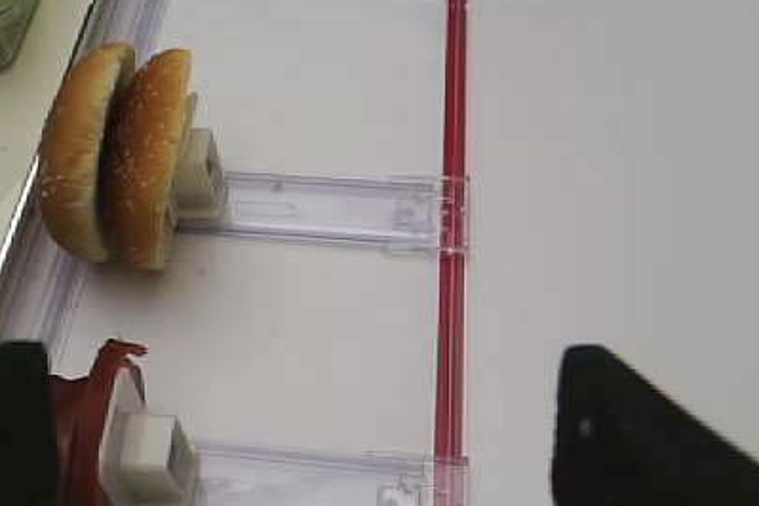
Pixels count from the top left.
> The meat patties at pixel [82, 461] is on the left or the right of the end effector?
left
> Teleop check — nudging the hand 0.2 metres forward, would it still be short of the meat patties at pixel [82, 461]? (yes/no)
no
